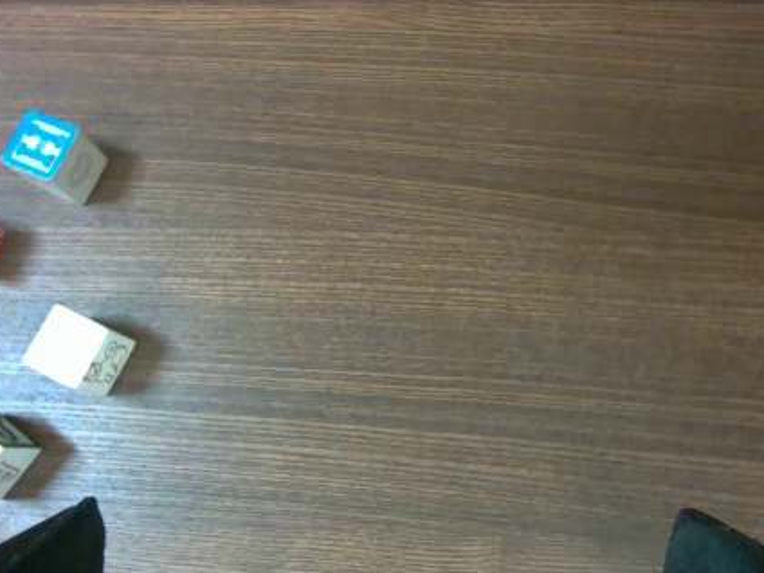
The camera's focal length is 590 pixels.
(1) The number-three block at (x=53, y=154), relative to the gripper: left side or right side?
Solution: left
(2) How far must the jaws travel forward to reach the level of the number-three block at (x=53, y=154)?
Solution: 8.6 inches
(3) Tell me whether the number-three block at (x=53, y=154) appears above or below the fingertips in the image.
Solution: above
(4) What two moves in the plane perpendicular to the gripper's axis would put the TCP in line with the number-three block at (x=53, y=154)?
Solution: left by 6.5 inches, then up by 1.1 inches
